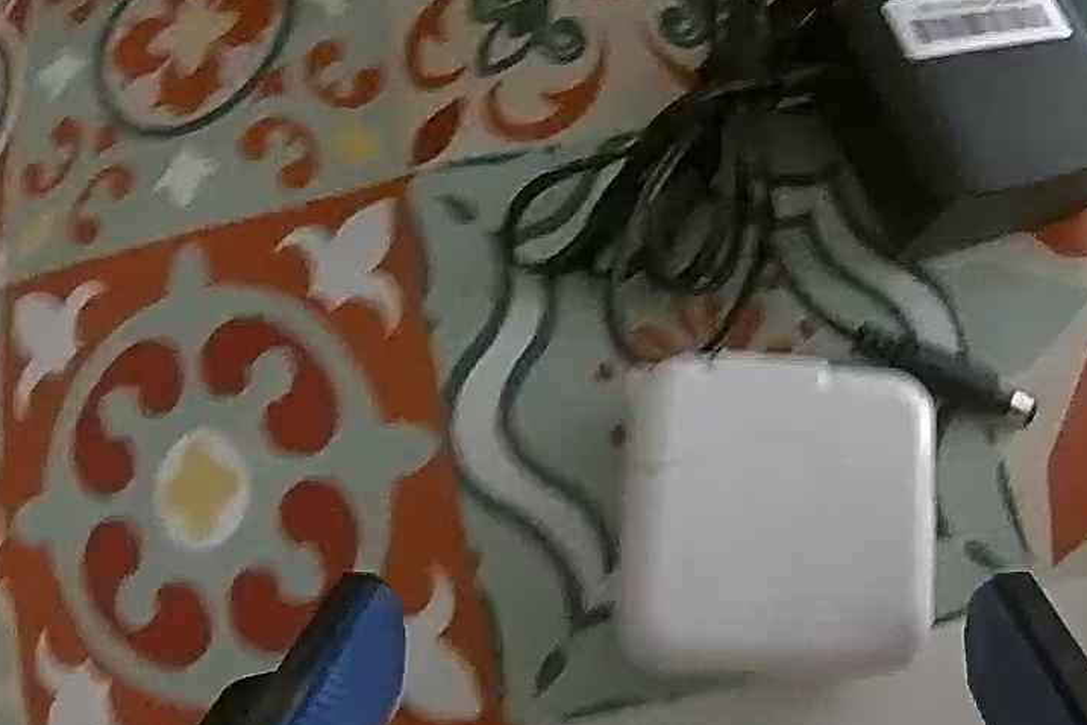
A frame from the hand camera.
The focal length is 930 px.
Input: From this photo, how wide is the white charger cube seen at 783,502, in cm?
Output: 4.4 centimeters
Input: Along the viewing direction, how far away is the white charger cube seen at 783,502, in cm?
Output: 12.5 centimeters
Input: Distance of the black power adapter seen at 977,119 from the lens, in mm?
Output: 143 millimeters
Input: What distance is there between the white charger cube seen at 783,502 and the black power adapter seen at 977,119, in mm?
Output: 70 millimeters
